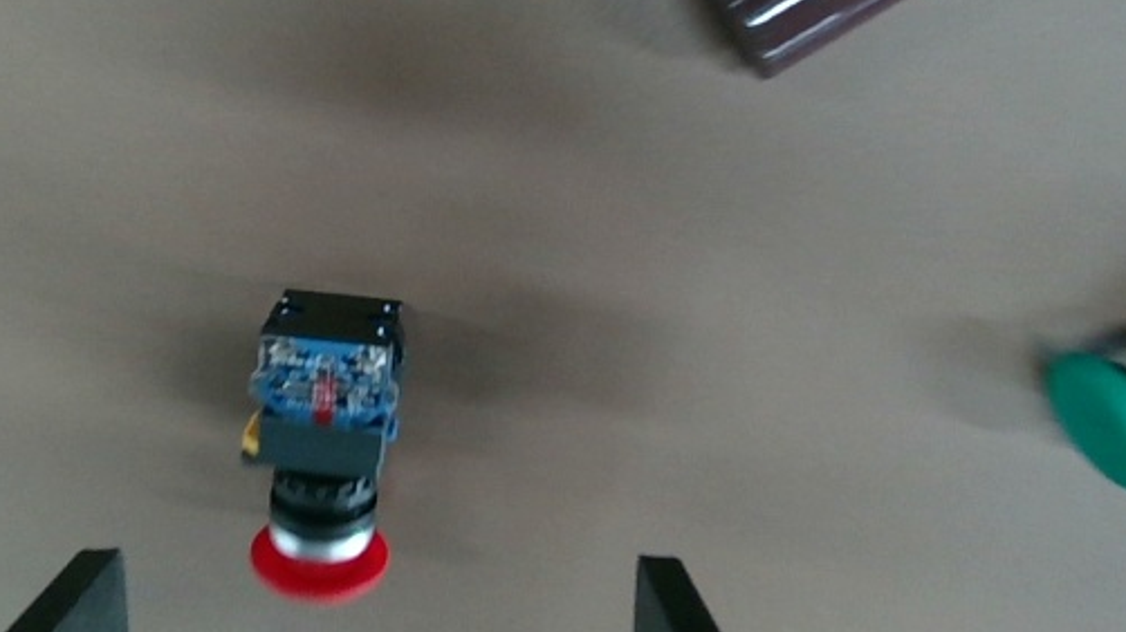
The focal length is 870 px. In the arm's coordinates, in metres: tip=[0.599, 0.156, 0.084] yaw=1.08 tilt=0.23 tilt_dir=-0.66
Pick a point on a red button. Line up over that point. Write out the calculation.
Red button: at (324, 435)
Where the gripper would land: (415, 367)
Offset right in the image ≈ -0.023 m
Offset up in the image ≈ -0.006 m
Image right, in the arm's axes = (cos(yaw), sin(yaw)) = (cos(1.08), sin(1.08)) = (0.471, 0.882)
Image up, in the arm's axes = (-sin(yaw), cos(yaw)) = (-0.882, 0.471)
Move = offset right × image right + offset up × image up = -0.023 × (0.471, 0.882) + (-0.006) × (-0.882, 0.471) = (-0.006, -0.023) m
Target = tip + move = (0.599, 0.156) + (-0.006, -0.023) = (0.593, 0.133) m
Distance to move = √((-0.006)² + (-0.023)²) = 0.024 m
Lined up already (within 0.02 m)? 0.024 ≥ 0.02, so no
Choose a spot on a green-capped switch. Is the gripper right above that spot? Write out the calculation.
Green-capped switch: at (1102, 415)
Where the gripper would land: (415, 367)
Offset right in the image ≈ 0.178 m
Offset up in the image ≈ -0.004 m
Image right, in the arm's axes = (cos(yaw), sin(yaw)) = (cos(1.08), sin(1.08)) = (0.471, 0.882)
Image up, in the arm's axes = (-sin(yaw), cos(yaw)) = (-0.882, 0.471)
Move = offset right × image right + offset up × image up = 0.178 × (0.471, 0.882) + (-0.004) × (-0.882, 0.471) = (0.087, 0.155) m
Target = tip + move = (0.599, 0.156) + (0.087, 0.155) = (0.686, 0.311) m
Distance to move = √(0.087² + 0.155²) = 0.178 m
Lined up (within 0.02 m)? 0.178 ≥ 0.02, so no
